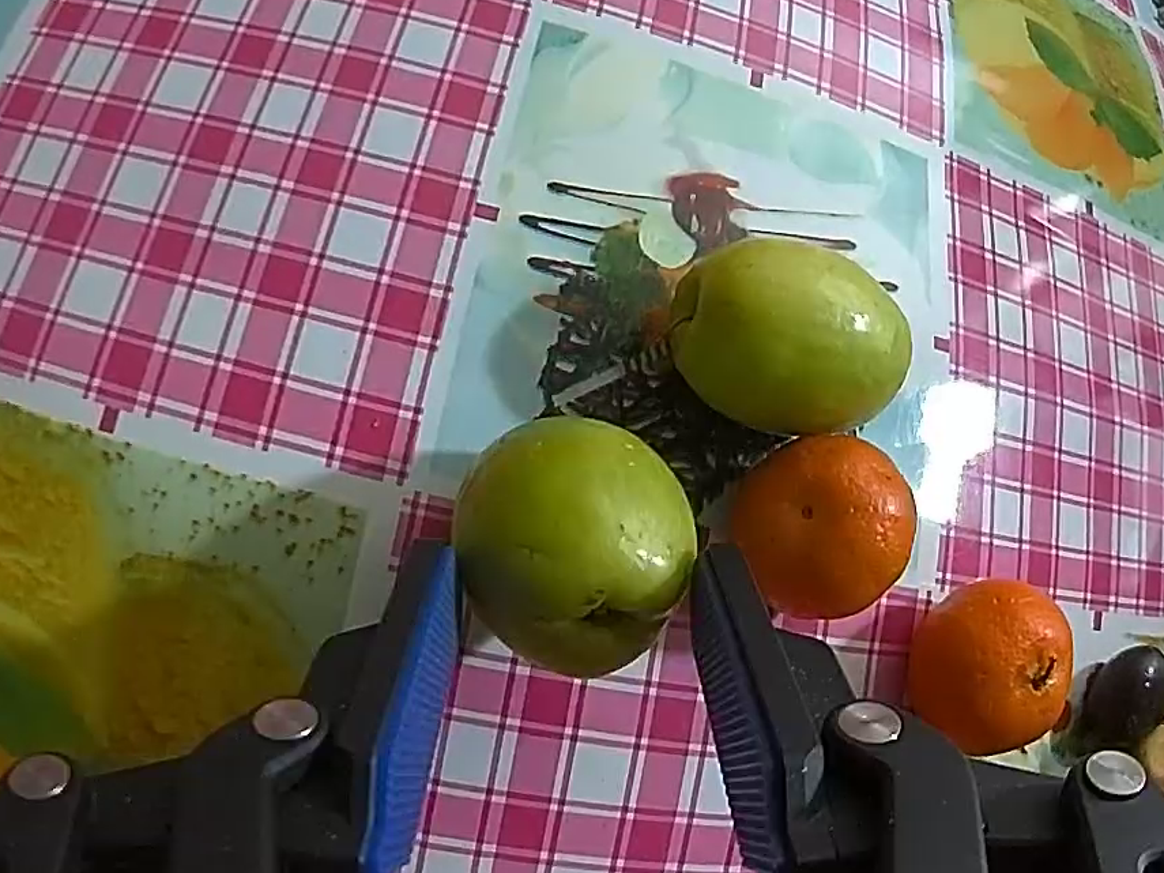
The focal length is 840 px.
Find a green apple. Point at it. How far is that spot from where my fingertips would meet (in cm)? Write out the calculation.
Where the fingertips would meet: pixel (564, 560), depth: about 13.1 cm
Green apple: pixel (573, 542), depth: about 11.5 cm
Forward = object depth - fingertip depth = 11.5 - 13.1 = -1.6 cm
Right of the fingertips: about 0.1 cm
Down from the fingertips: about -0.7 cm
Distance = sqrt(forward^2 + right^2 + down^2) = sqrt((-1.6)^2 + 0.1^2 + (-0.7)^2) = 1.7 cm
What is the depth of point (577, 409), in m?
0.173
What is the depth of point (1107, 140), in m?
0.245
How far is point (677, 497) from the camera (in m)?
0.127
